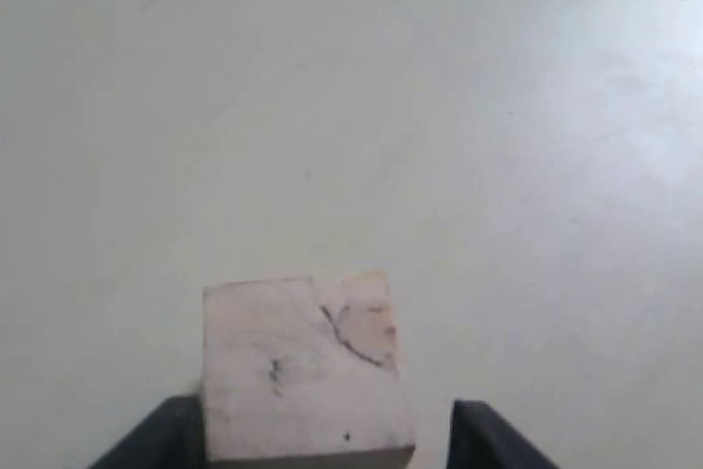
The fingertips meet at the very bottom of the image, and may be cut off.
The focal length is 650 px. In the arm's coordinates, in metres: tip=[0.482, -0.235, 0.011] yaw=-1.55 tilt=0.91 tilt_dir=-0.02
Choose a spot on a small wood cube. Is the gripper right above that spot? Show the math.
Small wood cube: at (304, 394)
Where the gripper would land: (335, 447)
Gap right in the picture ≈ -0.006 m
Gap up in the picture ≈ 0.005 m
Picture right, in the arm's axes = (cos(yaw), sin(yaw)) = (cos(-1.55), sin(-1.55)) = (0.021, -1.000)
Picture up, in the arm's axes = (-sin(yaw), cos(yaw)) = (1.000, 0.021)
Move = gap right × picture right + gap up × picture up = -0.006 × (0.021, -1.000) + 0.005 × (1.000, 0.021) = (0.005, 0.006) m
Target = tip + move = (0.482, -0.235) + (0.005, 0.006) = (0.487, -0.229) m
Distance to move = √(0.005² + 0.006²) = 0.008 m
Lined up (within 0.02 m)? 0.008 < 0.02, so yes
